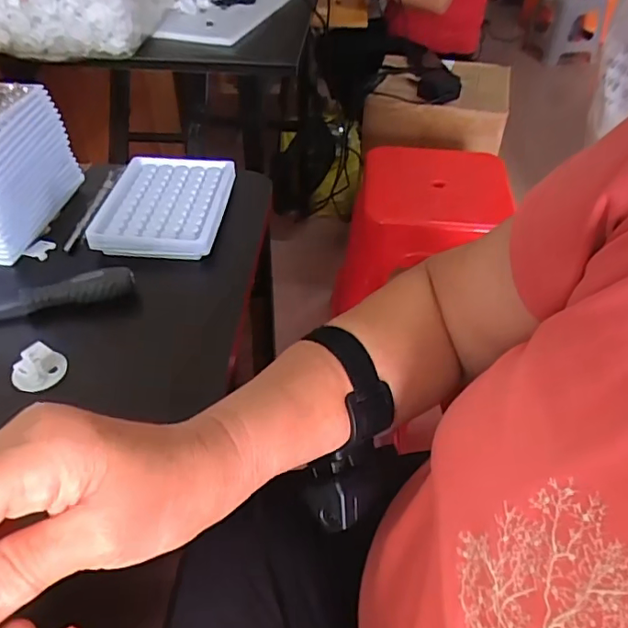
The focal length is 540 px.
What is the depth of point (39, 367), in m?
0.340
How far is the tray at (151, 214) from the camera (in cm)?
47.7
